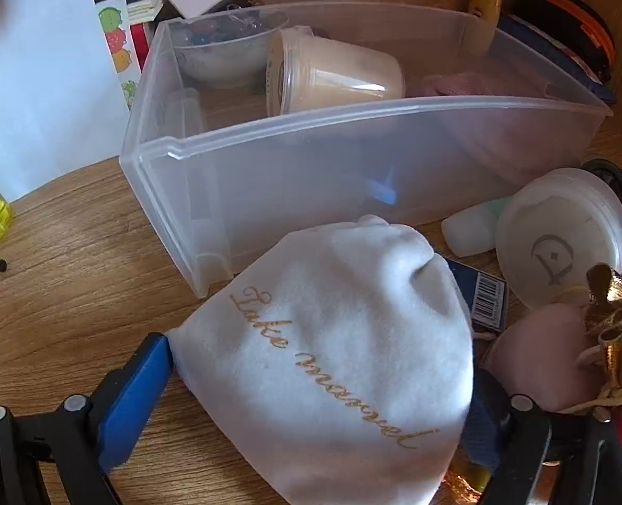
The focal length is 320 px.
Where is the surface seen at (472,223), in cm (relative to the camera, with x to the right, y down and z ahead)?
(7.9, -1.4, 14.4)

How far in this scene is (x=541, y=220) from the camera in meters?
0.106

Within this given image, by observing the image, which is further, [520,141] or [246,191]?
[520,141]

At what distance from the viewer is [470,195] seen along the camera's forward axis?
0.492ft

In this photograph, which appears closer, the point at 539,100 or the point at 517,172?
the point at 539,100

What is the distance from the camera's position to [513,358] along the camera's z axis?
86 mm

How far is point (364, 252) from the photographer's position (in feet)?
0.296

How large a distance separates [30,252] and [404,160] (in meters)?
0.217

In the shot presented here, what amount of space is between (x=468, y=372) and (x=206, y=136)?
94 millimetres

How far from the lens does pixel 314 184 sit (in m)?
0.108

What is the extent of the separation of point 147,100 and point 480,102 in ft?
0.375

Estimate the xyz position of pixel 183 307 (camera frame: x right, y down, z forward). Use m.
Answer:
(-0.055, 0.024, 0.131)

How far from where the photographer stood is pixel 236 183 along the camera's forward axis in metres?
0.094

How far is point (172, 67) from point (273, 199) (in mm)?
127

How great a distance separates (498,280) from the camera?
0.430 feet

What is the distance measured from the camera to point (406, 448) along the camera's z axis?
71 mm

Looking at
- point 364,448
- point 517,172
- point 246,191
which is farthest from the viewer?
point 517,172

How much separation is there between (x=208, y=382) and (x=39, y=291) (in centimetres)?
13.0

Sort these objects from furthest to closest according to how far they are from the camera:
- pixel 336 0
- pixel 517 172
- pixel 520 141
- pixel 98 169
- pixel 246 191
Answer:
pixel 336 0 > pixel 98 169 > pixel 517 172 > pixel 520 141 > pixel 246 191

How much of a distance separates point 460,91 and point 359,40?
3.43 inches

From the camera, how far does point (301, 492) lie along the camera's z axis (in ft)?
0.244

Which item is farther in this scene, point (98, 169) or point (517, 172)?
point (98, 169)

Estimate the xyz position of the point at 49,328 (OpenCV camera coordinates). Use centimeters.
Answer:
(-13.2, 3.9, 12.0)
